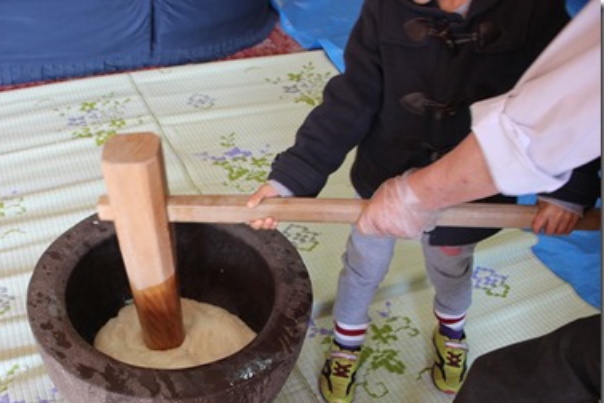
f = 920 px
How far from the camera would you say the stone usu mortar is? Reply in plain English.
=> Estimated at 1.42 metres.
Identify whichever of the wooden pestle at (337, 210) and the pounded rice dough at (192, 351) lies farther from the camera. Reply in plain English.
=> That would be the pounded rice dough.
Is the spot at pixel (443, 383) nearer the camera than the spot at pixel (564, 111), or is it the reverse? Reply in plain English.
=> That would be the spot at pixel (564, 111).
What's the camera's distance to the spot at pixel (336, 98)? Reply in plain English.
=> Estimated at 1.66 metres.
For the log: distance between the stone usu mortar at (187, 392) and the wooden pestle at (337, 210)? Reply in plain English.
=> It's about 0.37 metres.
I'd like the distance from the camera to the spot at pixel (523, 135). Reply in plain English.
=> Approximately 1.15 metres.
